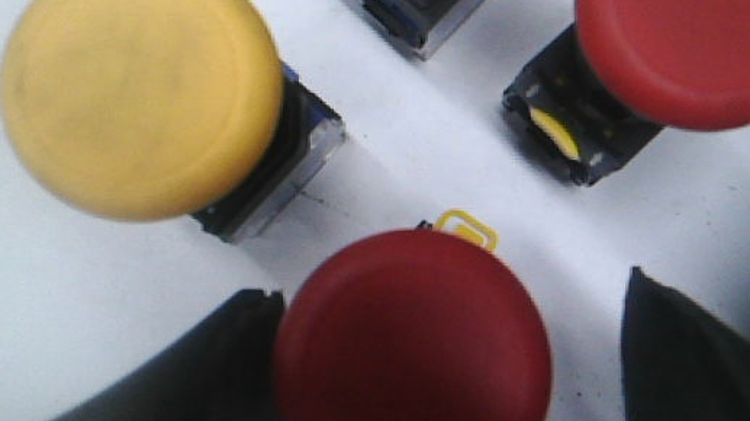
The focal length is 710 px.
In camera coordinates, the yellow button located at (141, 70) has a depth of 9.9 cm.
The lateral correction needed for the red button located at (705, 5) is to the right.
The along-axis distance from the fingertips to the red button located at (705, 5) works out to 1.0 cm.
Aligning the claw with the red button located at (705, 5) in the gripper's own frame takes 3.8 cm right and 5.8 cm up.
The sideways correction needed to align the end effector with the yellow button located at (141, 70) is 4.3 cm left.
